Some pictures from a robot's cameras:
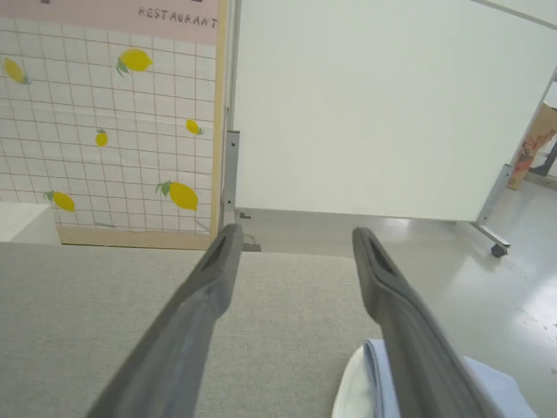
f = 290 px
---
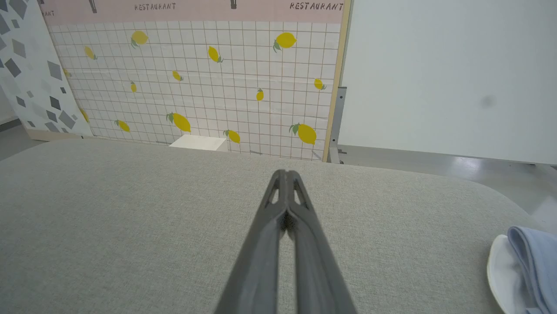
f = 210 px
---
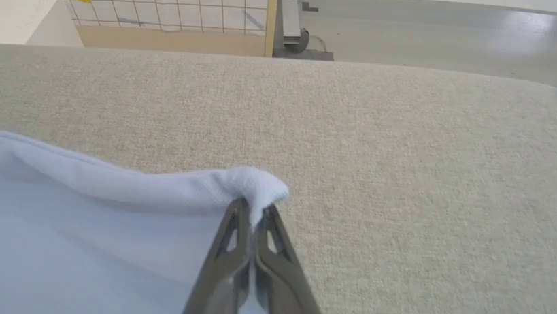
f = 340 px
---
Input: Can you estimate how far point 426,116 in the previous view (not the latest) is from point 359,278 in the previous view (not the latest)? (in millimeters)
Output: They're about 989 millimetres apart.
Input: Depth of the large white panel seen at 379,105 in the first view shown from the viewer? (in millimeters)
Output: Depth: 963 millimetres.
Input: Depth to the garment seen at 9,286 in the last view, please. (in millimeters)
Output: 144 millimetres or so.
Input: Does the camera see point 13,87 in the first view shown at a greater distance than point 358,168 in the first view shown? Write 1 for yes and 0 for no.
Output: 0
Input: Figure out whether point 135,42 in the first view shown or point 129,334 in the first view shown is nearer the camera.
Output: Point 129,334 in the first view shown is nearer the lens.
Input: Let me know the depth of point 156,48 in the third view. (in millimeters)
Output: The camera is 820 millimetres from point 156,48 in the third view.
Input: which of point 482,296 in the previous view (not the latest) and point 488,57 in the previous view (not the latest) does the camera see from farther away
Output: My answer is point 488,57 in the previous view (not the latest).
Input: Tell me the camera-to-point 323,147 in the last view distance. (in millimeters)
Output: Looks like 226 millimetres.
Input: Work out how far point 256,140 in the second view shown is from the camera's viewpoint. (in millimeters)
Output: Looks like 994 millimetres.
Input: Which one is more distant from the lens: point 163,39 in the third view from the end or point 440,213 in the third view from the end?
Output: Point 440,213 in the third view from the end is further away.
